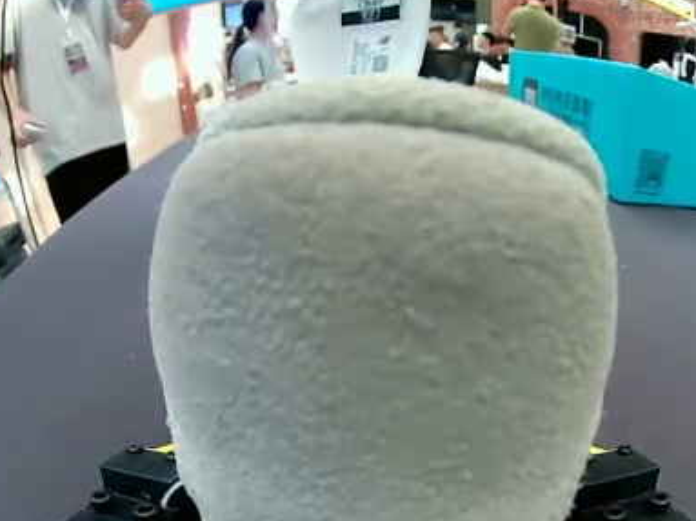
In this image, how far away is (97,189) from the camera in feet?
3.199

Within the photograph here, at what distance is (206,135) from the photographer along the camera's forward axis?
2.03 inches

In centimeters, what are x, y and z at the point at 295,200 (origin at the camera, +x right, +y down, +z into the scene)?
(-0.6, -0.7, 4.4)

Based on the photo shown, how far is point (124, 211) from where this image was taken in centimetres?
39.0

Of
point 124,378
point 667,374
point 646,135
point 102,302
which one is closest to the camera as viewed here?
point 667,374

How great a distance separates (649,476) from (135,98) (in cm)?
424.5

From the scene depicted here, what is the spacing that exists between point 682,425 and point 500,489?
0.481ft

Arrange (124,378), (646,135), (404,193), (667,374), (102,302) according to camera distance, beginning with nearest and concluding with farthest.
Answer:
(404,193)
(667,374)
(124,378)
(102,302)
(646,135)

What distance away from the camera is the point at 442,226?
0.139 ft

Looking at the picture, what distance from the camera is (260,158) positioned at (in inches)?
1.80

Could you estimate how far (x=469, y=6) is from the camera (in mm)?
4976

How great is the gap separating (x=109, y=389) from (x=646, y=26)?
711.6 centimetres

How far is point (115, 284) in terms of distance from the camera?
9.96 inches

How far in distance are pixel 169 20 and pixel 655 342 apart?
5005mm

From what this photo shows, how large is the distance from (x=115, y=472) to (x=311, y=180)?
0.241 ft

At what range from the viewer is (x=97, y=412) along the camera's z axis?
0.490ft

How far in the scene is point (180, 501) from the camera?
0.062m

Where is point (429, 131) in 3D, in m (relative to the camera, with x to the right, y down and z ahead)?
(0.010, -0.016, 0.045)

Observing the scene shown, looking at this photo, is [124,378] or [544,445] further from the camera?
[124,378]

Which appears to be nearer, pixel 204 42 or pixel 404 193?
pixel 404 193

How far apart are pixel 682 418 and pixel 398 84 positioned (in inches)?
7.19

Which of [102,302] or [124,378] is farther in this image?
[102,302]

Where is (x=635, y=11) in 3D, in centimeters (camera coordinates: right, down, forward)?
(443.4, -420.3, 385.9)
